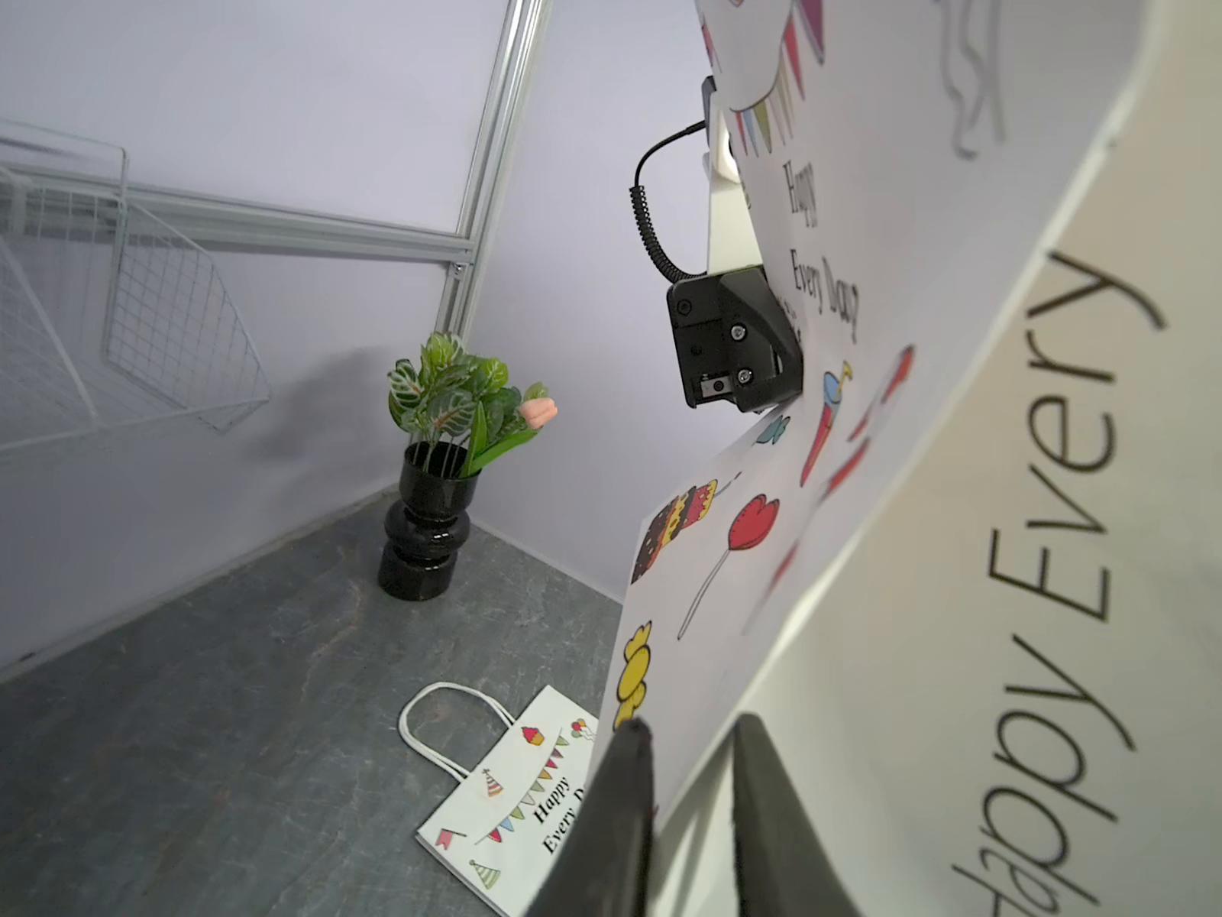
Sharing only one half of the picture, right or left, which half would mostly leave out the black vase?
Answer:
right
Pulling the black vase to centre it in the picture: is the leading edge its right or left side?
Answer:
right
